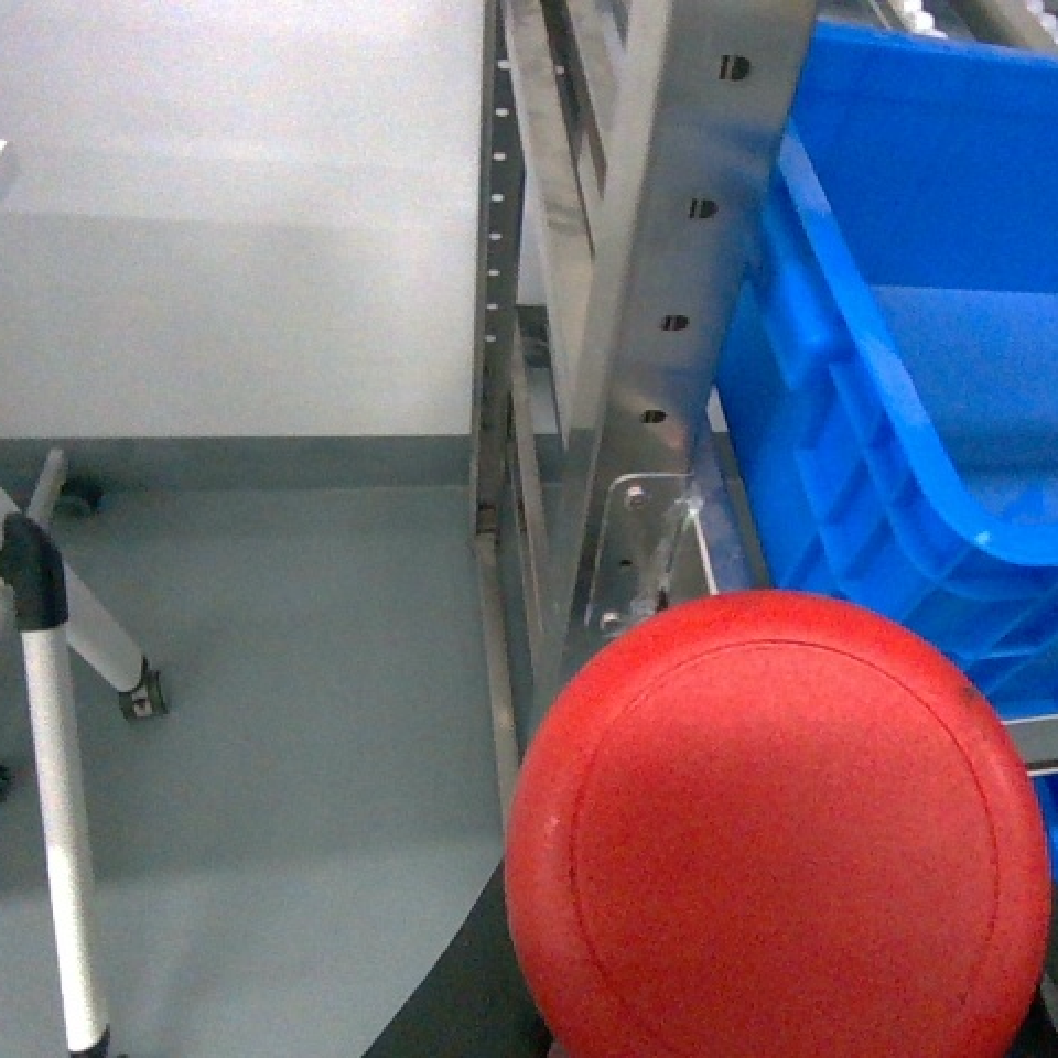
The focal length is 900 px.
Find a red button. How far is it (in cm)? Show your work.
Pixel: (772, 838)
Edge pixels: (510, 824), (1043, 824)
Apparent size = 1043 - 510 = 533 px
Actual size ≈ 3.7 cm
Distance = focal length * actual size / apparent size = 900 * 3.7 / 533 = 6.2 cm
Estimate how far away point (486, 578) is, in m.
1.261
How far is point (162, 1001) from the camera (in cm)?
91.9
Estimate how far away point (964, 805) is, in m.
0.061
